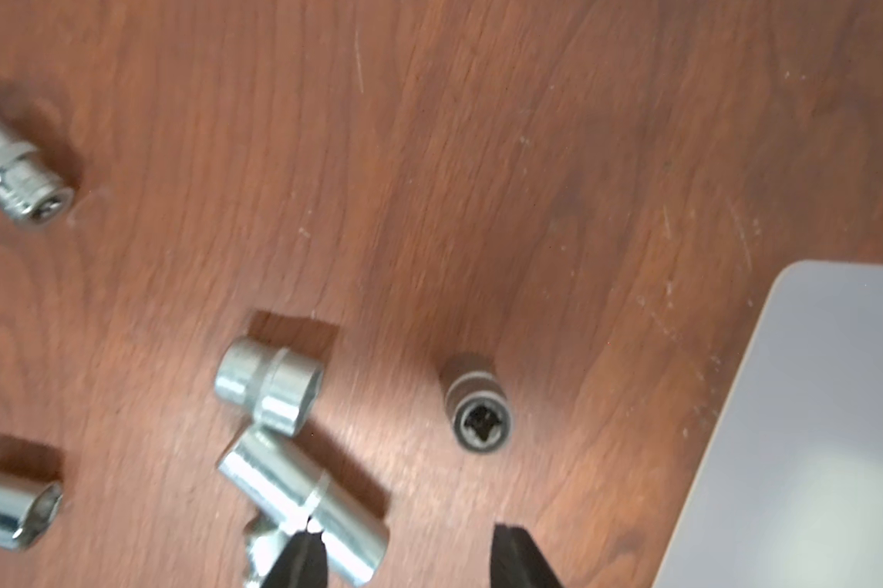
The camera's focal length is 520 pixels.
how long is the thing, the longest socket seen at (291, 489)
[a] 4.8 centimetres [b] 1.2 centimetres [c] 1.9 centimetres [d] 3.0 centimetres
a
